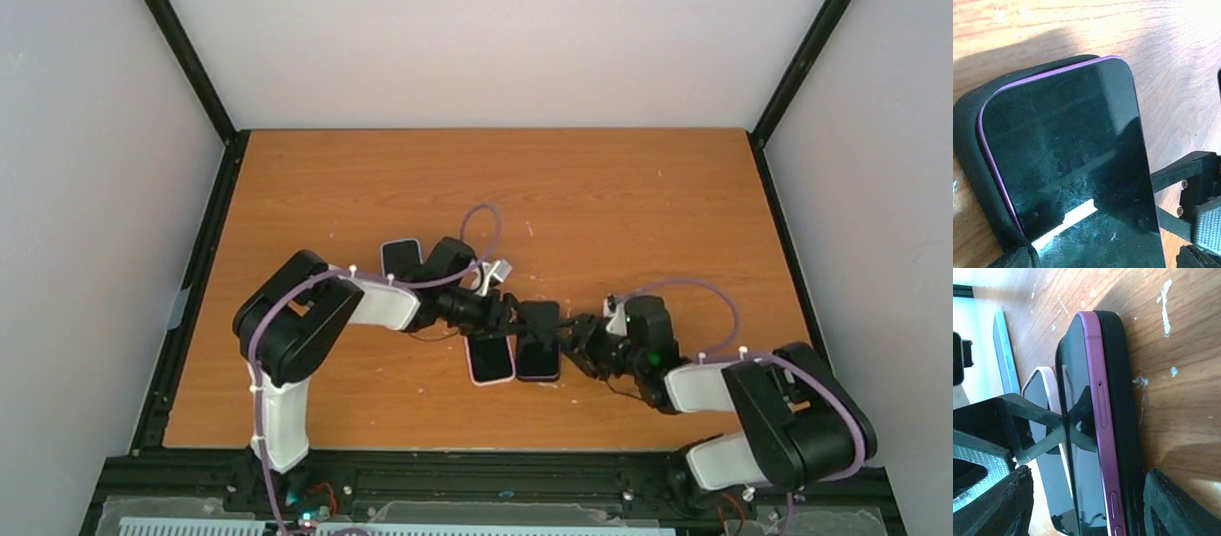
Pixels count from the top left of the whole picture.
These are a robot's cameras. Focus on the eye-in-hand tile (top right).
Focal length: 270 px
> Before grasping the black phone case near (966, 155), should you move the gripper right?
No.
